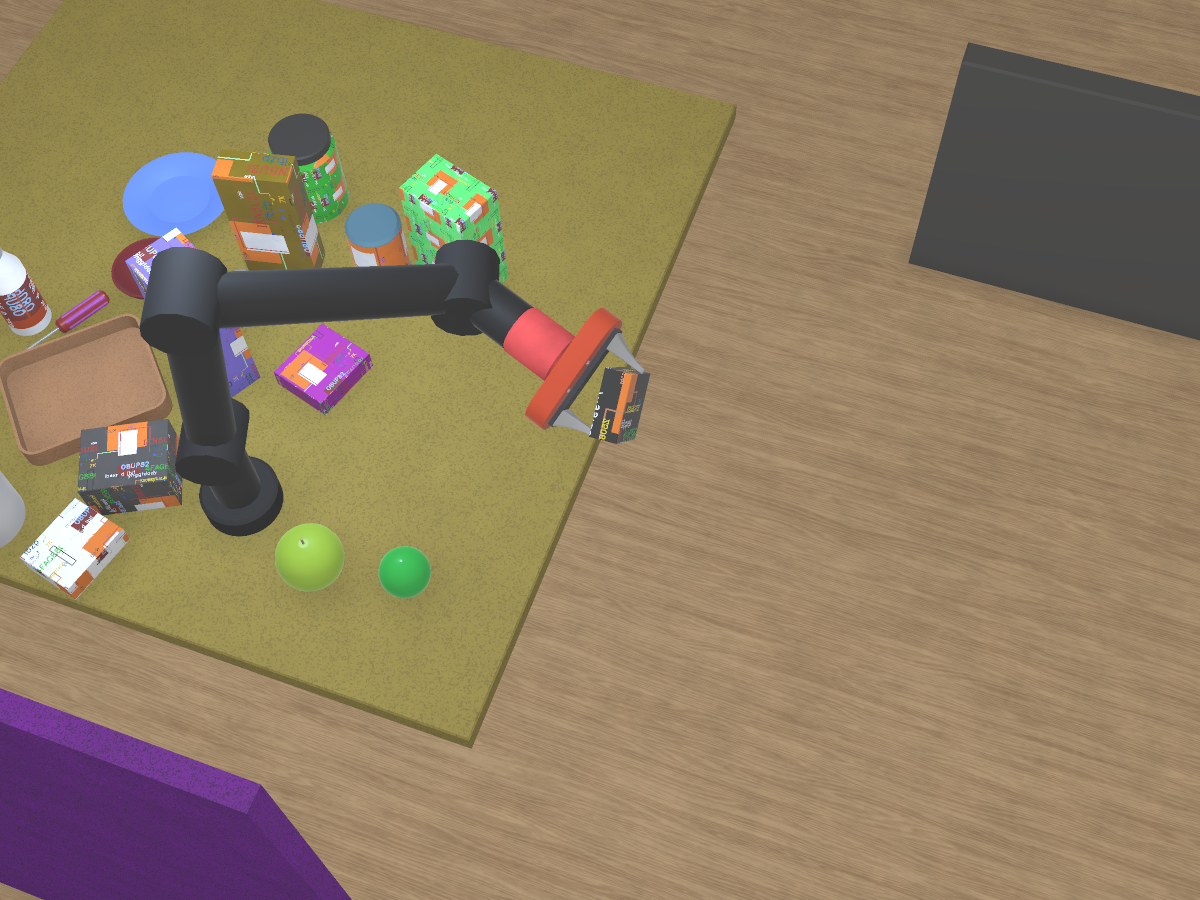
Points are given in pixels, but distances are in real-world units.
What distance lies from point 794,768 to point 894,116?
140.2 cm

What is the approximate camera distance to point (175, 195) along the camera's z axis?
1850 mm

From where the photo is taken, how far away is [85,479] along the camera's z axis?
1578 mm

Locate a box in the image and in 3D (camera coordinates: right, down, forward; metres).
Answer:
[75, 548], at (-0.578, 0.109, 1.572)

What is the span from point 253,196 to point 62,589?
1.619ft

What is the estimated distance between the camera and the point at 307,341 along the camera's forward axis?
170.2cm

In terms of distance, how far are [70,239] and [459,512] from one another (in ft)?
2.146

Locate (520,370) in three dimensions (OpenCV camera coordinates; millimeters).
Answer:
(-95, -95, 1707)

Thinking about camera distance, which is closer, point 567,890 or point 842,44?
point 567,890

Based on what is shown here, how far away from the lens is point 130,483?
1.574 meters

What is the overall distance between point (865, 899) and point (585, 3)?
1.966 meters

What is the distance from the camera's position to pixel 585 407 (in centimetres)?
167.9

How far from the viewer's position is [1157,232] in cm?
245.1

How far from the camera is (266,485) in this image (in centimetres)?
159.7

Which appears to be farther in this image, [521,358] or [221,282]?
[521,358]

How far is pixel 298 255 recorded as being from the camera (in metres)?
1.745

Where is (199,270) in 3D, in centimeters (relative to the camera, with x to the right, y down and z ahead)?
(-35.7, -16.0, 127.1)

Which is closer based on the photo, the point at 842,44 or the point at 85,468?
the point at 85,468
